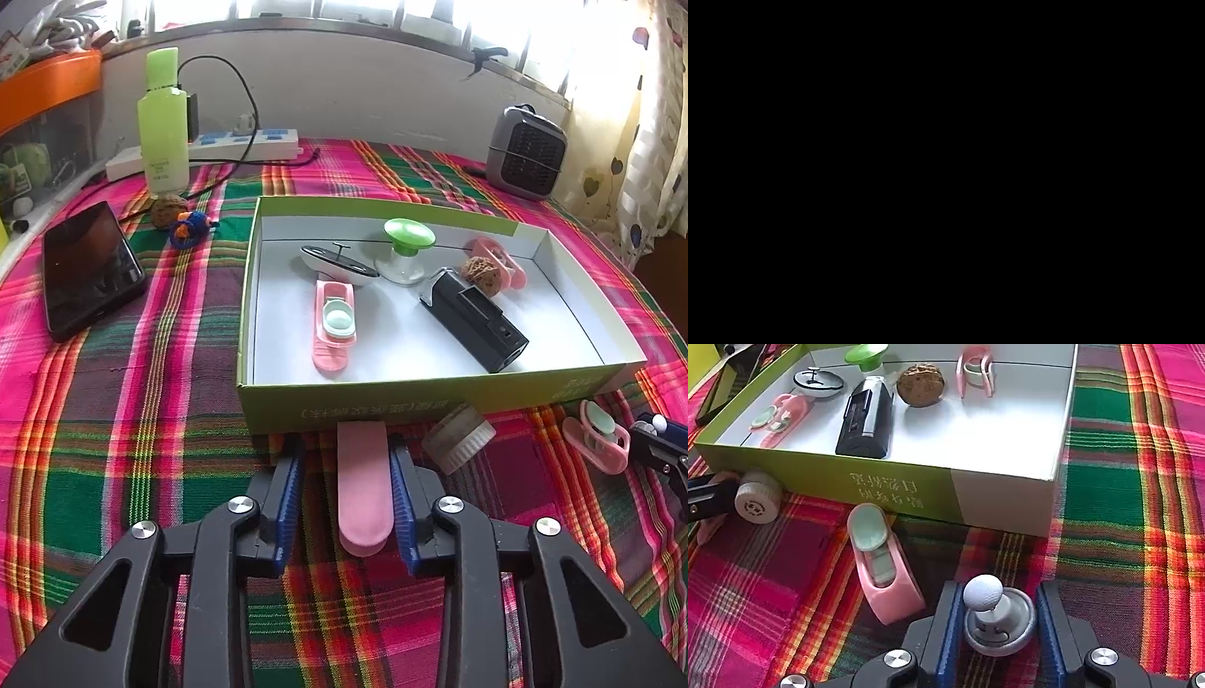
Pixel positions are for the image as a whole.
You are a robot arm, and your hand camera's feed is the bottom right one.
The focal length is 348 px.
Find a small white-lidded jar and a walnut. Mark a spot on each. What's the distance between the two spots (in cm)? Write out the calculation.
Small white-lidded jar: pixel (757, 499), depth ≈ 15.2 cm
Walnut: pixel (920, 385), depth ≈ 19.8 cm
Gap across the image ≈ 10.6 cm
Depth gap = 19.8 - 15.2 = 4.6 cm
Total distance = √(gap across the image² + depth gap²) = √(10.6² + 4.6²) = 11.6 cm
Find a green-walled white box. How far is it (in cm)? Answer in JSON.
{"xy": [909, 479], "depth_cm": 13.6}
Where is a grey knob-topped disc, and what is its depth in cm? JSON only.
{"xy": [996, 620], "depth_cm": 10.4}
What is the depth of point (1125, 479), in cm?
16.3
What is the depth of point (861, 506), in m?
0.138
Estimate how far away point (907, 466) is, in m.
0.129
